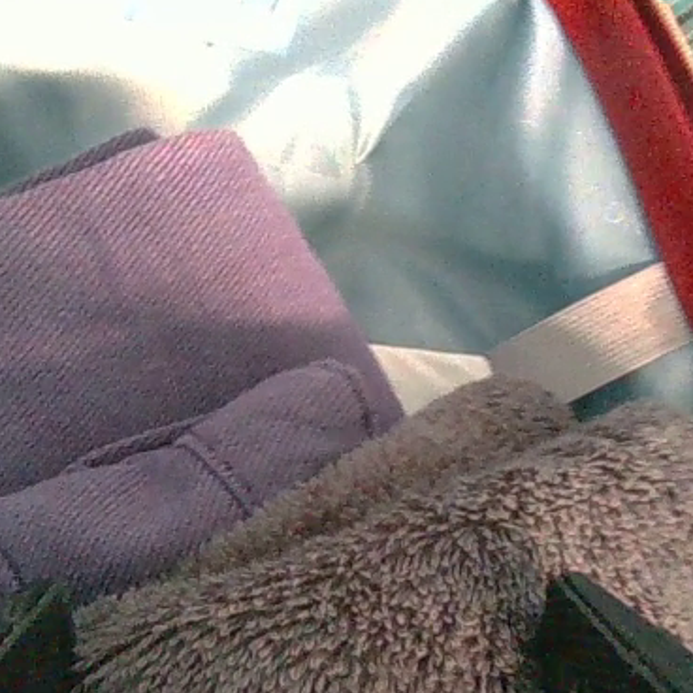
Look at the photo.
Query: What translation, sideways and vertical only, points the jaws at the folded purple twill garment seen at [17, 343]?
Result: That's 4.8 cm to the left and 2.0 cm up.
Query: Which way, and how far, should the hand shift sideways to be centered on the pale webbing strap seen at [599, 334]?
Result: About 8.1 cm to the right, I think.
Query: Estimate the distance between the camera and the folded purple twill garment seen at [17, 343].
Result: Close to 12.2 cm.
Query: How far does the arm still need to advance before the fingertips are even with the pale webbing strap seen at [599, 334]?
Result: Roughly 11.4 cm ahead of the tips.
